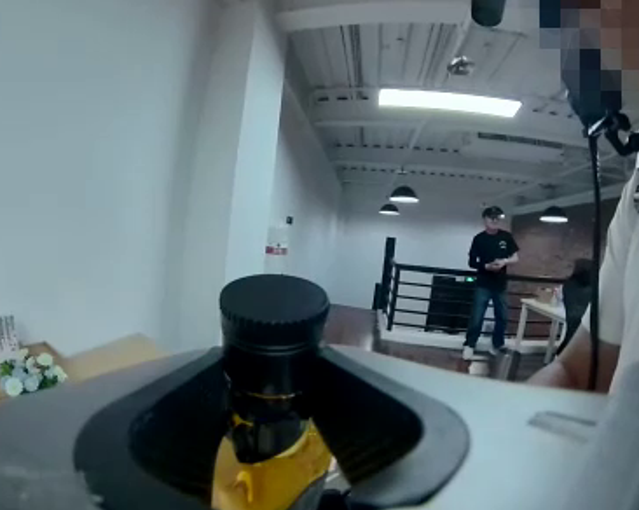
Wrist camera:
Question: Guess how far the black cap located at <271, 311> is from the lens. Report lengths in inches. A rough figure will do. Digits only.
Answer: 4

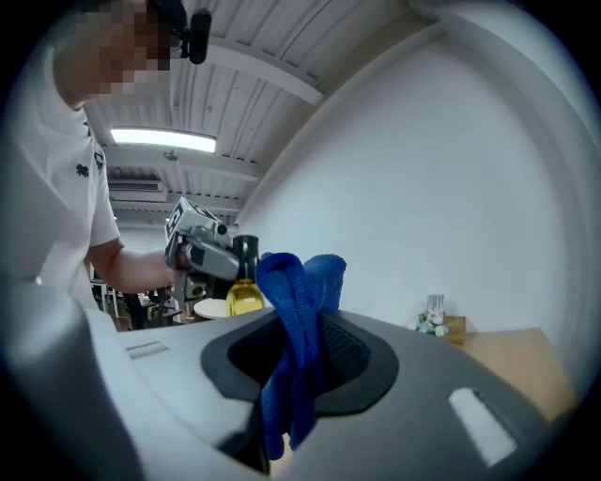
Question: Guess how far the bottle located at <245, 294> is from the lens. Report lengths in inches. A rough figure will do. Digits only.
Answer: 5

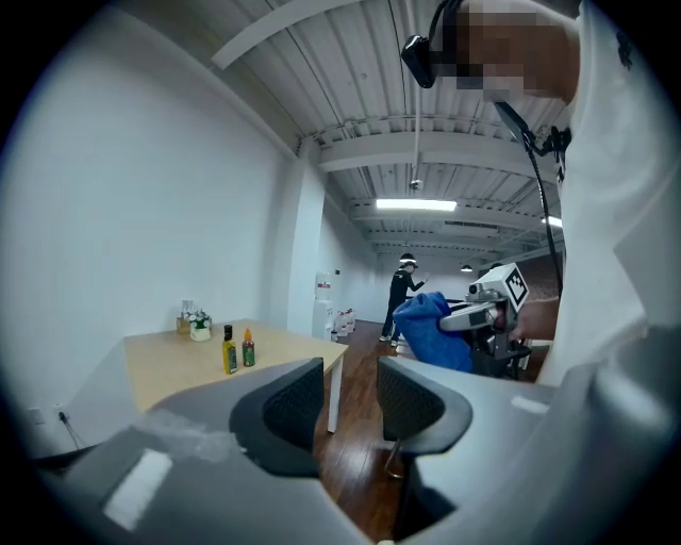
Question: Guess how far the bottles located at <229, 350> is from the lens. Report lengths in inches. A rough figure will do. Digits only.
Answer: 20

